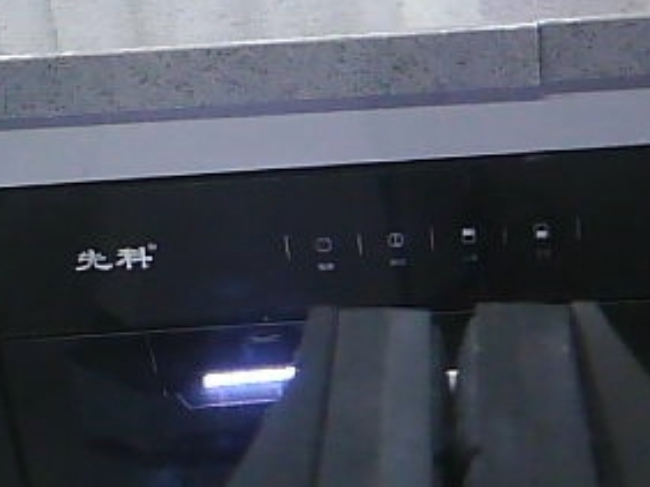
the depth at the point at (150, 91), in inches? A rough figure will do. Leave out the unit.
28

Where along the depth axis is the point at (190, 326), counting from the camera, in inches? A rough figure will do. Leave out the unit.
31

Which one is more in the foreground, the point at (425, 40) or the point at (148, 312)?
point at (425, 40)

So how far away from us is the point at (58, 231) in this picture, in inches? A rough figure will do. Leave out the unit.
30

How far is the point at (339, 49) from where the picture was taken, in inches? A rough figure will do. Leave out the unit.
27

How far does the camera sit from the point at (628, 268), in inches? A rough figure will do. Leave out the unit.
29

